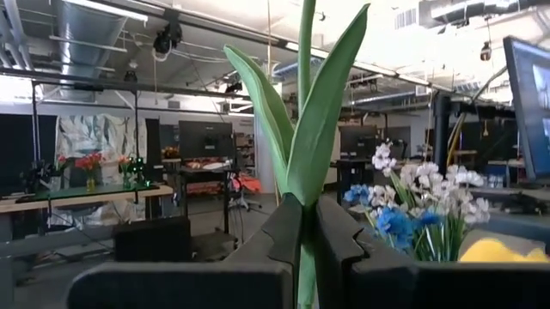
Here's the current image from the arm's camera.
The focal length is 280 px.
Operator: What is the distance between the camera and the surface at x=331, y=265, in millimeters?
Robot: 69 millimeters
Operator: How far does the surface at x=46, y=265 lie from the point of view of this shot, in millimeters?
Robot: 2355 millimeters
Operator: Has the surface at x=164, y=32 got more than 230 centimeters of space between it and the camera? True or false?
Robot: true
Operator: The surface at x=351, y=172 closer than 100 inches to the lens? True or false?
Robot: false
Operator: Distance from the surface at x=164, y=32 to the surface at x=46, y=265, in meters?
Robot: 3.635 meters
